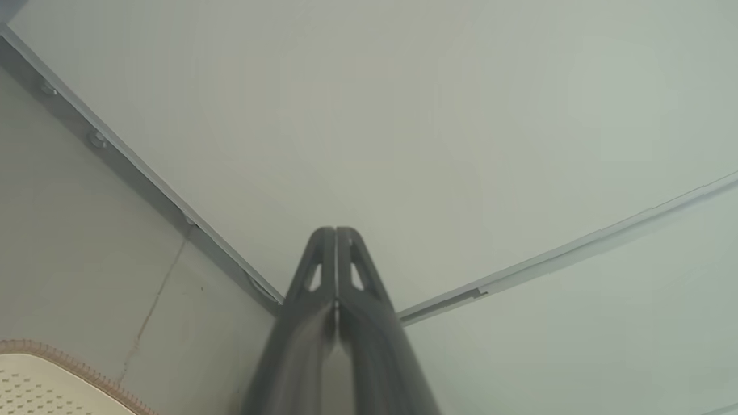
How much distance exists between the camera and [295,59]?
2.031 ft

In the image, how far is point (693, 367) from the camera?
1.19 m

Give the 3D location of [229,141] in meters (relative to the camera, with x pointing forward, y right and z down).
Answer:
(0.691, -0.248, -0.118)

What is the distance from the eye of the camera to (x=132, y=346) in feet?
1.97

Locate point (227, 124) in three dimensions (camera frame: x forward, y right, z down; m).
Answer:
(0.672, -0.246, -0.144)

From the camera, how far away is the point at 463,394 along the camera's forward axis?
1235 mm

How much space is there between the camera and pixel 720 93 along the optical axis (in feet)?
2.35

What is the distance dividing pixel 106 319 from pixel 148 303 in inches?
3.53

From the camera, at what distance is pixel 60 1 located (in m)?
0.54

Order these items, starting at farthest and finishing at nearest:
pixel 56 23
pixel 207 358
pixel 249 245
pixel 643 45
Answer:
1. pixel 249 245
2. pixel 207 358
3. pixel 643 45
4. pixel 56 23

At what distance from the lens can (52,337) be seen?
0.49m

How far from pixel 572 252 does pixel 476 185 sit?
0.32 meters

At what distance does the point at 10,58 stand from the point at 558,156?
1.00m

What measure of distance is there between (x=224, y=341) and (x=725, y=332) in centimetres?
132.5

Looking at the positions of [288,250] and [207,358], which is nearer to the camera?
[207,358]

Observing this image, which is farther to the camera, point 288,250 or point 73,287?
point 288,250

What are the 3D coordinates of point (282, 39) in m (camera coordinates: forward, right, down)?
(0.599, -0.133, -0.258)

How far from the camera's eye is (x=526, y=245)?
90.8 centimetres

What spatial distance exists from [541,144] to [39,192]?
858mm

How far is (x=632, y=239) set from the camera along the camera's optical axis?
906 millimetres

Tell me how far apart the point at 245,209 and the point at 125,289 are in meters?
0.26

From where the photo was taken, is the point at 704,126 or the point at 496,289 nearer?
the point at 704,126

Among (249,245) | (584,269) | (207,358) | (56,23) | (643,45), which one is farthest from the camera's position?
(584,269)
